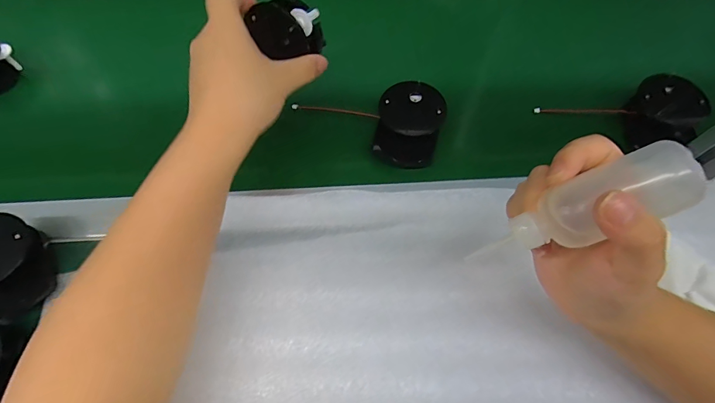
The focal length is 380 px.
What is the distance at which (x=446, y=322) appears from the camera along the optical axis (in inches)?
11.84

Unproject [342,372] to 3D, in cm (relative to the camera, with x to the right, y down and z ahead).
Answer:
(-1.1, 12.8, 28.7)

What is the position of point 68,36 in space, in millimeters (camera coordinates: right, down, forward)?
(-698, -398, 928)

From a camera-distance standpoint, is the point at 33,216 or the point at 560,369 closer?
the point at 560,369

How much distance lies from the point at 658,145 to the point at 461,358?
191 mm

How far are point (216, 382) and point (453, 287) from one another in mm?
196

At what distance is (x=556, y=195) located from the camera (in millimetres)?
208

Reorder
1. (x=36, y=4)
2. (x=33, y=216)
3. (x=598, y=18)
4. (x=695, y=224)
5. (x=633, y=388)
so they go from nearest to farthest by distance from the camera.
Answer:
1. (x=633, y=388)
2. (x=695, y=224)
3. (x=33, y=216)
4. (x=598, y=18)
5. (x=36, y=4)

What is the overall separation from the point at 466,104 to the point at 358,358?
70.5 centimetres

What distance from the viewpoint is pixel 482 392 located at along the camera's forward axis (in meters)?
0.283

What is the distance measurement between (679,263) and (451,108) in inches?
25.23

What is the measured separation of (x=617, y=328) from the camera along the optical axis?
23.1 centimetres

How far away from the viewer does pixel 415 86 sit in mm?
375

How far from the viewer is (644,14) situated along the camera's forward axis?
53.3 centimetres

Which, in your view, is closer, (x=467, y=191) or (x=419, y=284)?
(x=419, y=284)

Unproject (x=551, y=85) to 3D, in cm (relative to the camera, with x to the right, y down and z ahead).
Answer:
(37.5, -22.3, 74.3)

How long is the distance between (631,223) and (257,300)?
0.258m

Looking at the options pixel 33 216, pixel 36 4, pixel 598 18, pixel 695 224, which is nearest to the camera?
pixel 695 224

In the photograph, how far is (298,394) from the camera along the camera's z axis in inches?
11.16

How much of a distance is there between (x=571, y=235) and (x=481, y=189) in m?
0.140

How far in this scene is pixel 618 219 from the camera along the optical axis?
0.181 m

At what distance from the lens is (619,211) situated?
7.13 inches
